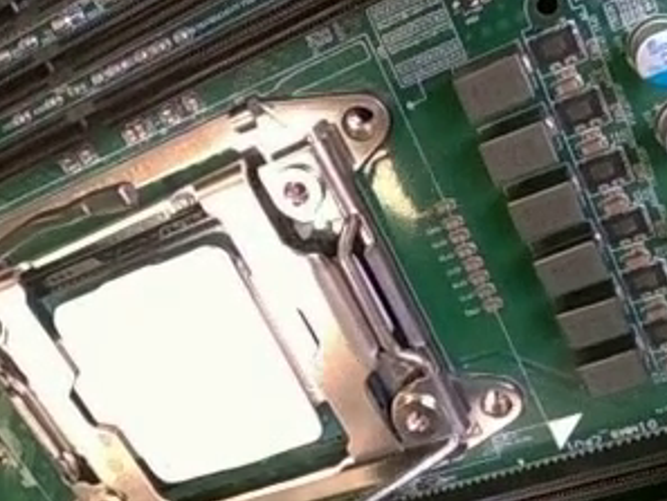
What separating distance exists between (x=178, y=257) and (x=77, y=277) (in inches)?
0.84

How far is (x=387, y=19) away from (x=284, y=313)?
50mm

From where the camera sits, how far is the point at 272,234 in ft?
0.467

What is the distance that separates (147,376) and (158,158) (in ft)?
0.132

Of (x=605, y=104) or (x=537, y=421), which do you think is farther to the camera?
(x=537, y=421)

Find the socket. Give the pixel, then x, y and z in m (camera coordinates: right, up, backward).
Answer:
(346, 135), at (0.002, 0.018, -0.140)

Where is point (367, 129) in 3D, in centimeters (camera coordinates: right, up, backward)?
(0.5, 1.9, -14.0)

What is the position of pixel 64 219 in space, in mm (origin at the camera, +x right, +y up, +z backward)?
(-48, 5, -156)

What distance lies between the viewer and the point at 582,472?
0.514 feet

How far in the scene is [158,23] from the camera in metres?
0.138

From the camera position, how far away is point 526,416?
0.519 ft

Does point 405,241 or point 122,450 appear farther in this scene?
point 122,450

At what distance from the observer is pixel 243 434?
6.35 inches

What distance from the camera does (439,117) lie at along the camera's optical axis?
138 mm

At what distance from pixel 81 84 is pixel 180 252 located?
0.032 m

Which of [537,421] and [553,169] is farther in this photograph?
[537,421]

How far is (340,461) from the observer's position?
164 millimetres

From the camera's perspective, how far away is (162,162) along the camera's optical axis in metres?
0.148
